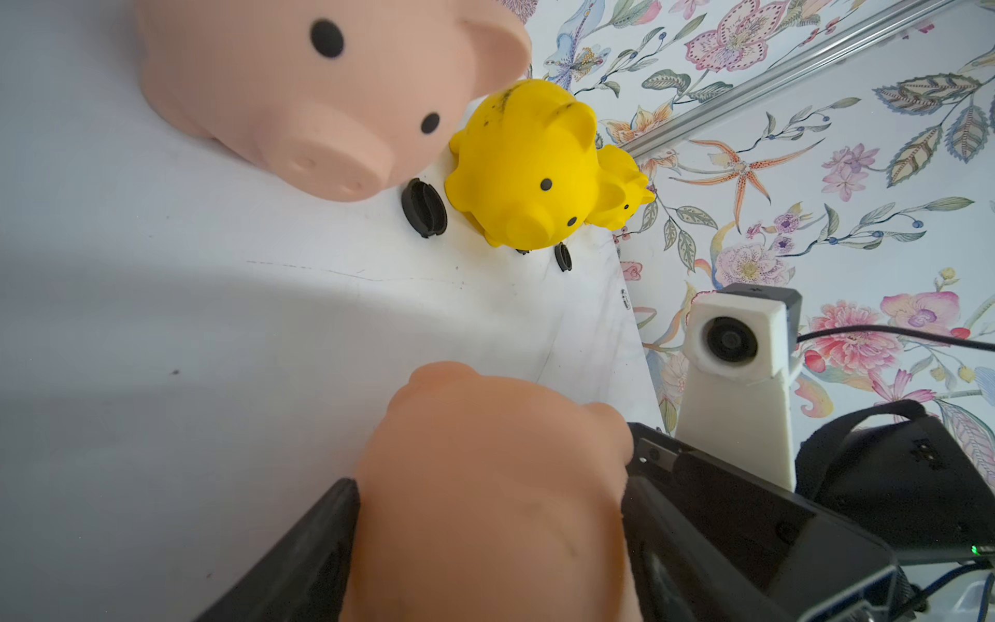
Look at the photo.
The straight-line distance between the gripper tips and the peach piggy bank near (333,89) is 111 millimeters.
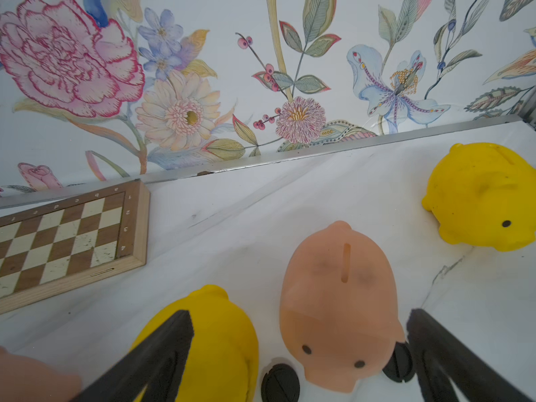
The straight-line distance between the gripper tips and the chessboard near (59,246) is 342 millimeters.
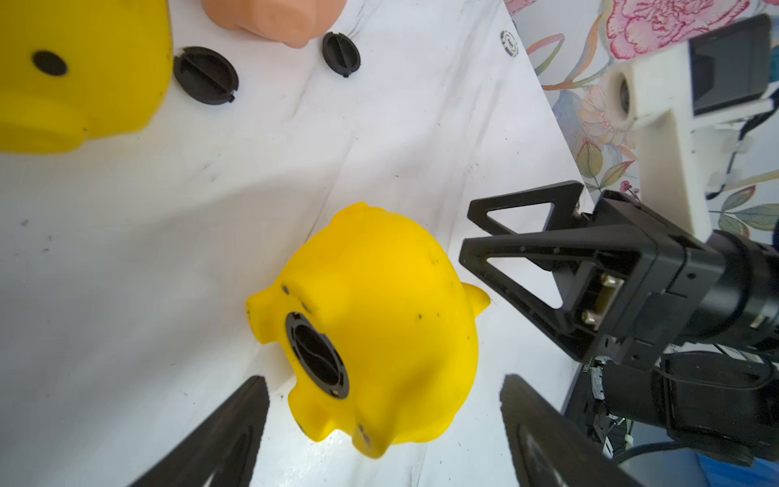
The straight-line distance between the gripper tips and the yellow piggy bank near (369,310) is 28 millimeters.
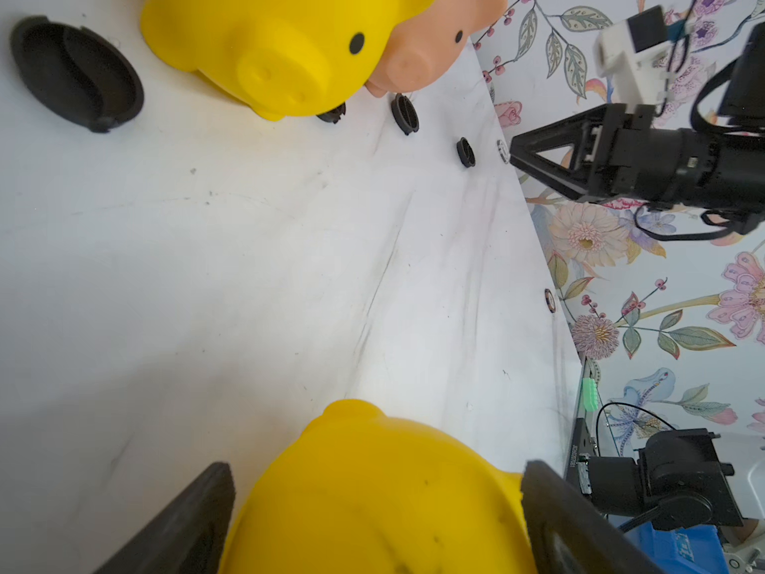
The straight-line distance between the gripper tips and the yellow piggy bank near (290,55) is 135 millimeters.
